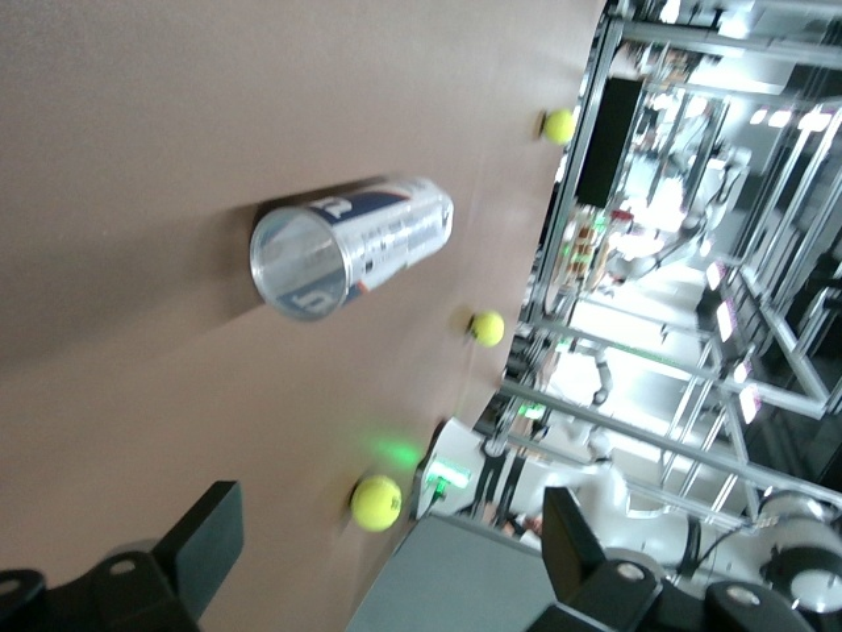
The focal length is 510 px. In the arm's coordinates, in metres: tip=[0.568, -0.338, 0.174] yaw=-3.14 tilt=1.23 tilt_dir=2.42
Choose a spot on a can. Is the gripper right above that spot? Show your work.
Can: at (320, 253)
Where the gripper would land: (27, 347)
Gap right in the image ≈ 0.150 m
Gap up in the image ≈ -0.036 m, ignoring height (the point only appears above the landing spot because of the viewpoint)
Image right, in the arm's axes = (cos(yaw), sin(yaw)) = (cos(-3.14), sin(-3.14)) = (-1.000, -0.002)
Image up, in the arm's axes = (-sin(yaw), cos(yaw)) = (0.002, -1.000)
Move = gap right * image right + gap up * image up = 0.150 * (-1.000, -0.002) + (-0.036) * (0.002, -1.000) = (-0.150, 0.036) m
Goal = tip + move = (0.568, -0.338) + (-0.150, 0.036) = (0.418, -0.302) m
Length of the move = sqrt((-0.150)^2 + 0.036^2) = 0.154 m
Lined up (within 0.02 m)? 0.154 >= 0.02, so no
